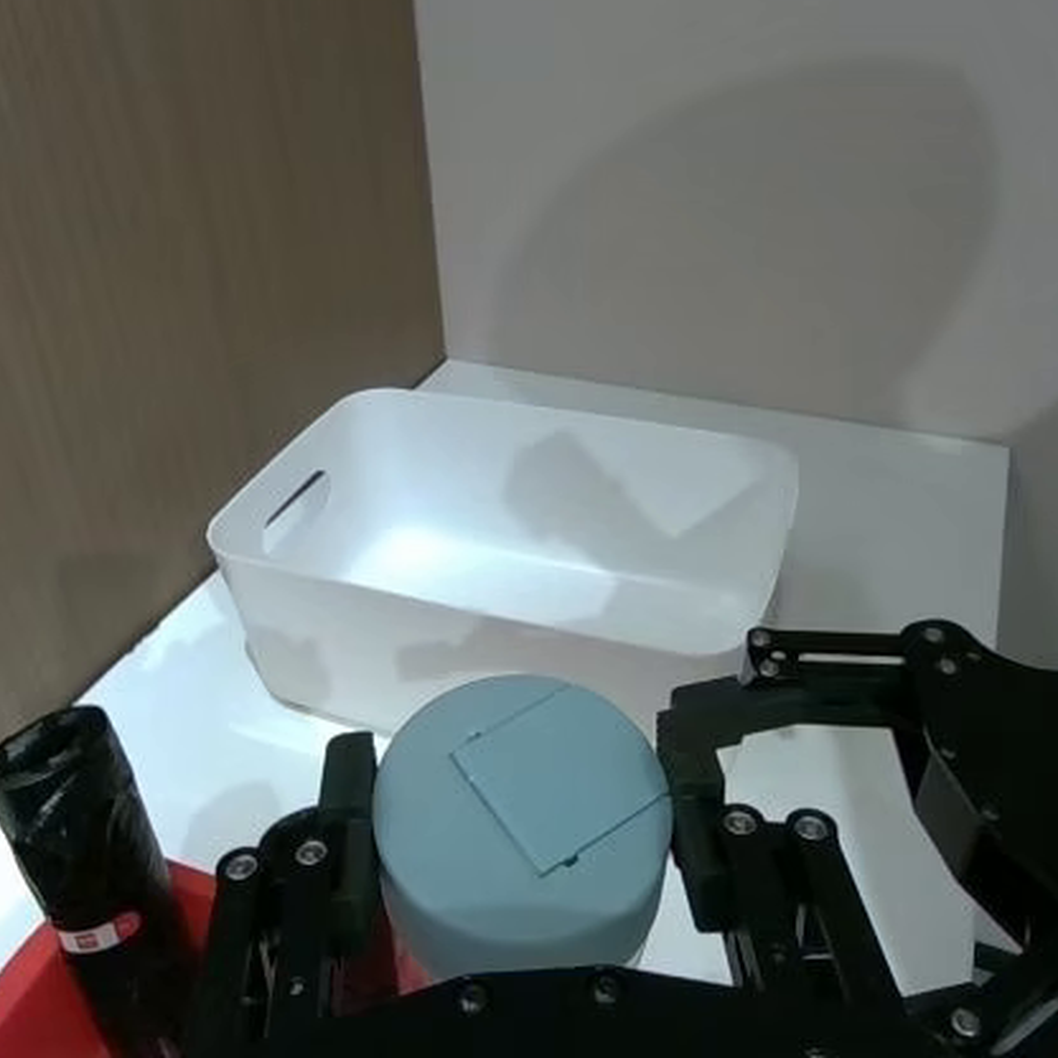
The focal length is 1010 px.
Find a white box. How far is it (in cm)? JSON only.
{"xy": [431, 542], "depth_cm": 70.8}
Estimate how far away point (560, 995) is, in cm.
13.9
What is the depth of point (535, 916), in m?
0.159
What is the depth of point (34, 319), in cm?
53.3
